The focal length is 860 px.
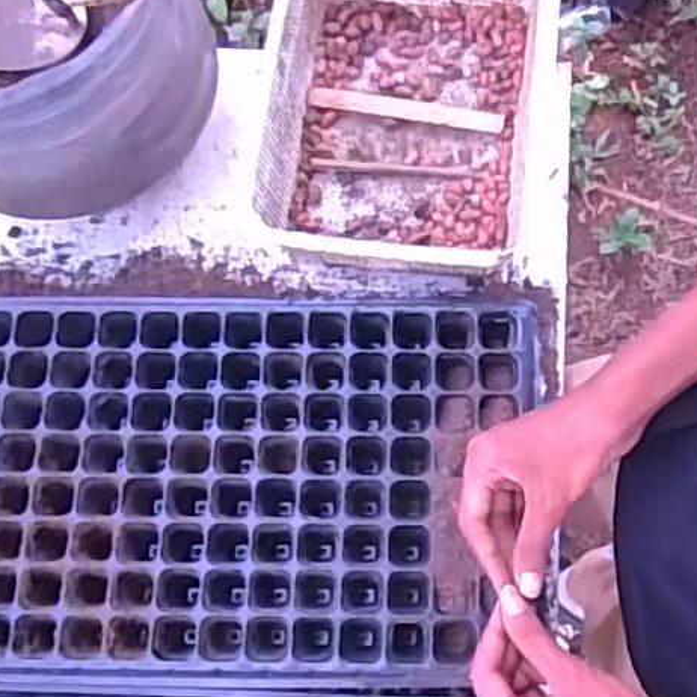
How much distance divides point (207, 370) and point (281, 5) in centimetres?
31.4

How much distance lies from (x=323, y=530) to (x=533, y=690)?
7.33 inches

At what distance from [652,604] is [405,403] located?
0.25 metres

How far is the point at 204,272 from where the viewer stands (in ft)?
2.40

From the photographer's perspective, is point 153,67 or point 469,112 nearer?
point 153,67

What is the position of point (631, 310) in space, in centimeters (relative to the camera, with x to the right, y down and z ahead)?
(47.1, -6.3, 140.1)

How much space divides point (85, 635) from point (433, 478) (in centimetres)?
27.0

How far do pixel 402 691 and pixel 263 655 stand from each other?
0.10 meters

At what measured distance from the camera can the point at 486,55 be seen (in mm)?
748

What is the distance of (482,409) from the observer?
2.055 ft

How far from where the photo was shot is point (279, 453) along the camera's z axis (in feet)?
2.13

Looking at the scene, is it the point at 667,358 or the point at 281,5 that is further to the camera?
the point at 281,5

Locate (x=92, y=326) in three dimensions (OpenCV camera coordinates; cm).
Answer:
(-19.3, -1.6, 68.2)

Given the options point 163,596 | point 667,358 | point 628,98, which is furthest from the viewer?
point 628,98

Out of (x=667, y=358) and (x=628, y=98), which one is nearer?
(x=667, y=358)

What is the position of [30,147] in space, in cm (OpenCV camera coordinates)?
(-21.4, -13.6, 61.5)

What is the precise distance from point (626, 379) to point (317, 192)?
35.6cm

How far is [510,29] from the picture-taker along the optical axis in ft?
2.45

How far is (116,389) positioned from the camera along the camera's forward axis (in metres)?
0.66

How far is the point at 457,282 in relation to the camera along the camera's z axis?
2.305 ft

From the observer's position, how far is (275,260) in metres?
0.72

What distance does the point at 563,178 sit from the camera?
0.73 m

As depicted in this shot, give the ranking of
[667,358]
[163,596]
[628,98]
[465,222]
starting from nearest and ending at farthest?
[667,358], [163,596], [465,222], [628,98]
